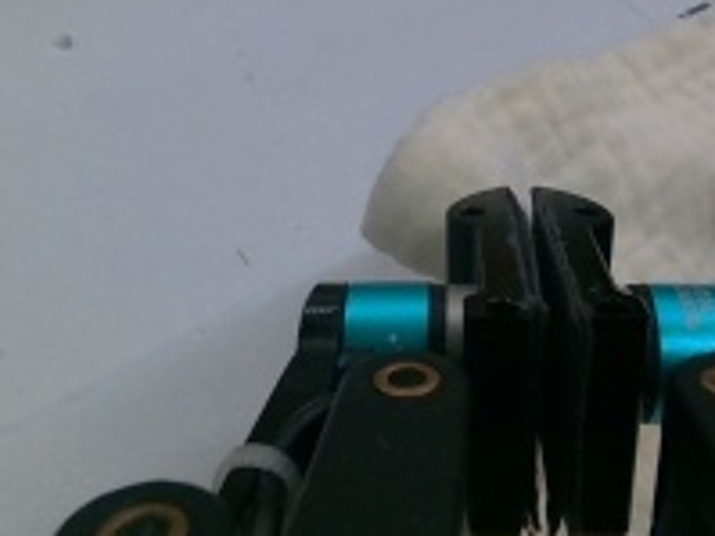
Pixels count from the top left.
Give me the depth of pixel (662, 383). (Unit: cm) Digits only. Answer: 7.9
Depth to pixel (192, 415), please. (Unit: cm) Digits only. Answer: 18.1
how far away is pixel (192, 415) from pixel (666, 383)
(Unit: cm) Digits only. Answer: 12.9
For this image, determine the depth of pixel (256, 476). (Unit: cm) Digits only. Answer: 7.0
